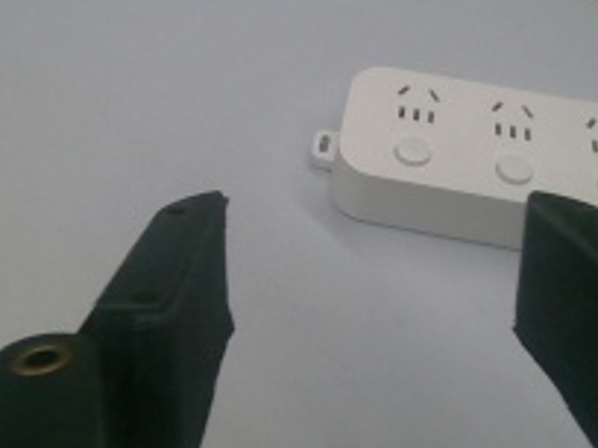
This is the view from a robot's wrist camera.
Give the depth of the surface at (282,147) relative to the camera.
In camera coordinates, the surface at (282,147) has a depth of 29.8cm.
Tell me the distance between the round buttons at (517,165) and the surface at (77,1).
The direct distance between the round buttons at (517,165) and the surface at (77,1) works out to 25.5cm.
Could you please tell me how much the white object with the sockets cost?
I'm sorry, but I can't tell its price from the photo.
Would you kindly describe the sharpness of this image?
The image is somewhat soft and grainy, with little fine detail.
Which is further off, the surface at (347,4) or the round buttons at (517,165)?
Given the surface at (347,4) and the round buttons at (517,165), the farther one from the lens is the surface at (347,4).
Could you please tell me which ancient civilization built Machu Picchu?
Machu Picchu was built by the Inca civilization in the 15th century.
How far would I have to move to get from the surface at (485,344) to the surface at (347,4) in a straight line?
The surface at (485,344) and the surface at (347,4) sit about 21.6cm from each other.
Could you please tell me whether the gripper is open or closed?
It is open.
